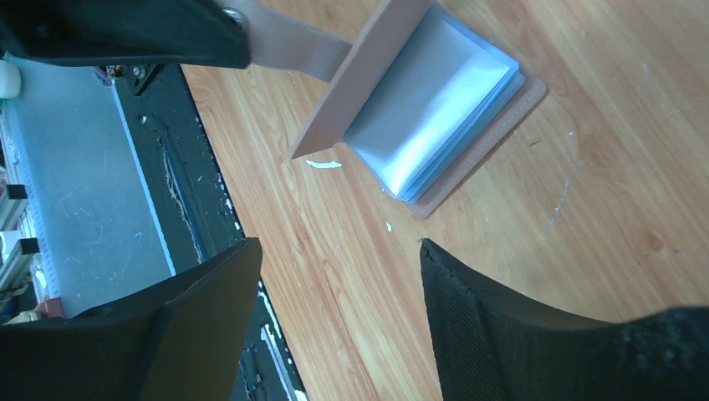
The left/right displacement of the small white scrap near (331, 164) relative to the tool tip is 0.9 centimeters to the left.
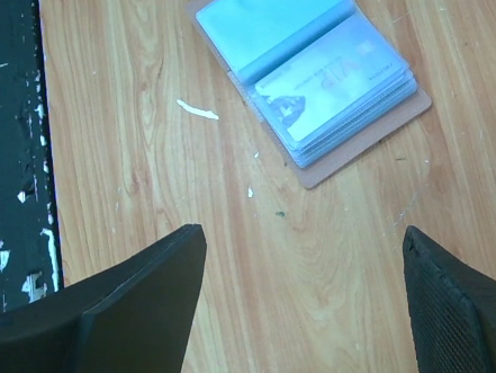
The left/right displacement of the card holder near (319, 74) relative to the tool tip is 0.7 centimeters to the right.
